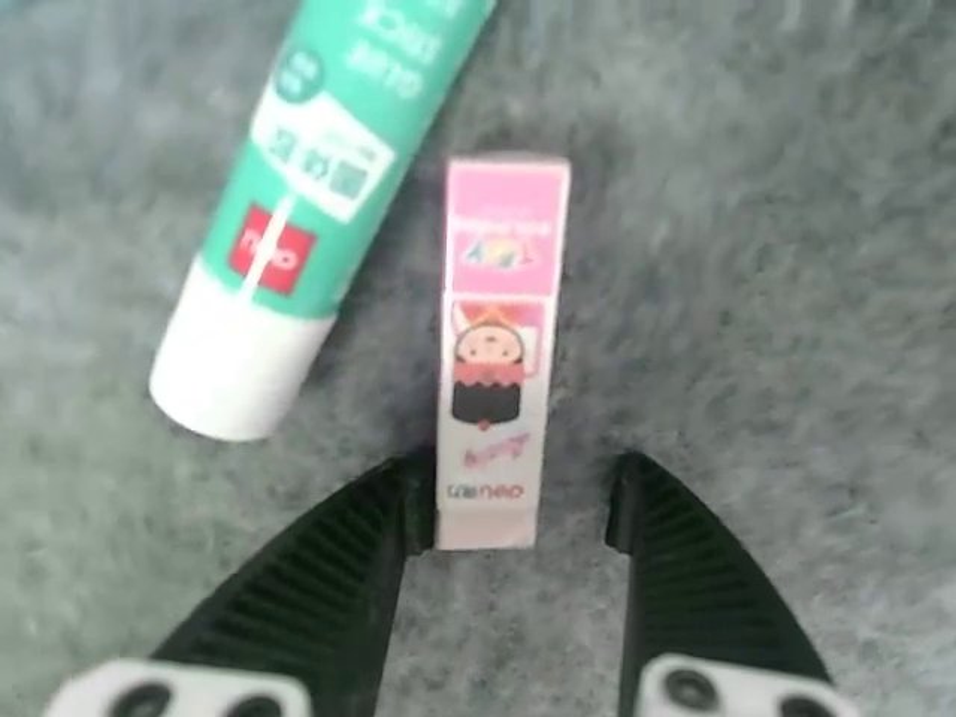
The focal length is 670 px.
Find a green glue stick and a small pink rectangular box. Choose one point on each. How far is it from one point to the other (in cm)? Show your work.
Green glue stick: at (363, 75), depth ≈ 7.9 cm
Small pink rectangular box: at (505, 212), depth ≈ 9.0 cm
Difference in the image plane ≈ 2.2 cm
Depth difference = 9.0 − 7.9 = 1.1 cm
Total distance = √(difference in the image plane² + depth difference²) = √(2.2² + 1.1²) = 2.5 cm
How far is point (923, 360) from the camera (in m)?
0.12
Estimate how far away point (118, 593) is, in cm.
12.6
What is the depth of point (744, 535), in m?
0.13
